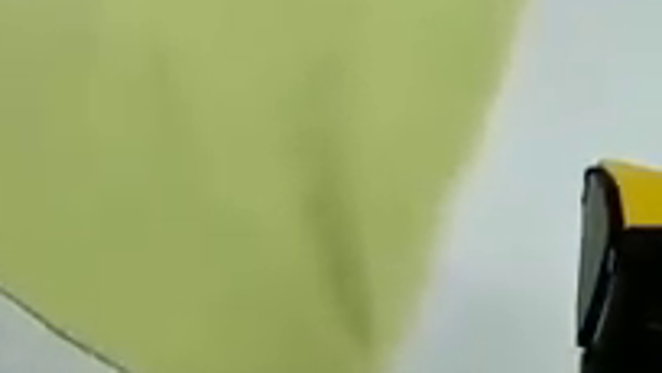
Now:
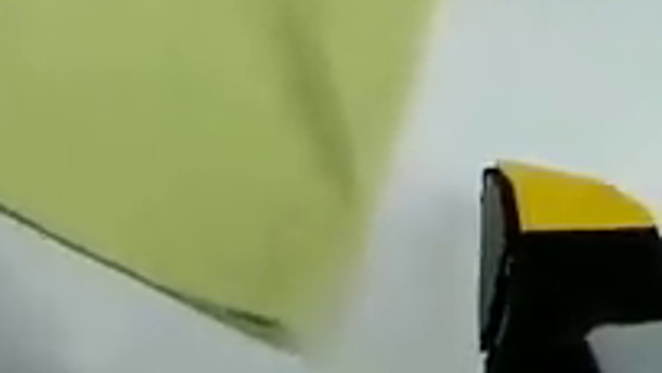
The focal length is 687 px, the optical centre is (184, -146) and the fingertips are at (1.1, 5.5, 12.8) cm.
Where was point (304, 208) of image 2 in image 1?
[326, 356]
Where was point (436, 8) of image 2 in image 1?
[464, 177]
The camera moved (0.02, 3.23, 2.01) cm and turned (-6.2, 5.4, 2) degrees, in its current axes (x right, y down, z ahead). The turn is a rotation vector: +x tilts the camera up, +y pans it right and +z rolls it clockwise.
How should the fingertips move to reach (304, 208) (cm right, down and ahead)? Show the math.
Same point in image 1: (326, 356)
Lens distortion: too large to triangulate
Depth by eye ≈ 12.5 cm
Right of the camera ≈ 2.4 cm
Down from the camera ≈ 7.2 cm
Offset = (right, down, depth) − fingertips = (2.4, 7.2, 12.5) − (1.1, 5.5, 12.8) = (1.3, 1.7, -0.3) cm
Between the fingers? maybe
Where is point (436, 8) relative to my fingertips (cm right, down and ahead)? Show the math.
Same point in image 1: (464, 177)
Lens distortion: too large to triangulate
Depth by eye ≈ 14.6 cm
Right of the camera ≈ 5.7 cm
Down from the camera ≈ 3.5 cm
Offset = (right, down, depth) − fingertips = (5.7, 3.5, 14.6) − (1.1, 5.5, 12.8) = (4.6, -2.0, 1.8) cm
Between the fingers? no
